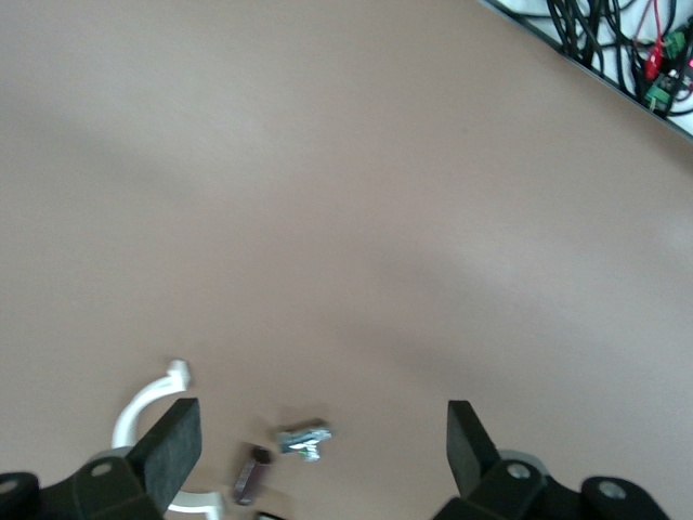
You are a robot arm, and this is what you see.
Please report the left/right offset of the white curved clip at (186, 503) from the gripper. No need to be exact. Left: 0.18 m
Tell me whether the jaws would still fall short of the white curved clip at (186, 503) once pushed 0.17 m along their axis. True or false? True
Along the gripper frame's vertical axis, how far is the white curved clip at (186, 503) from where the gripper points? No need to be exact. Down: 0.25 m
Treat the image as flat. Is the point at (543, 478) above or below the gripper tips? Below
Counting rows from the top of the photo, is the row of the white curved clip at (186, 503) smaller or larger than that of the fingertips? Larger
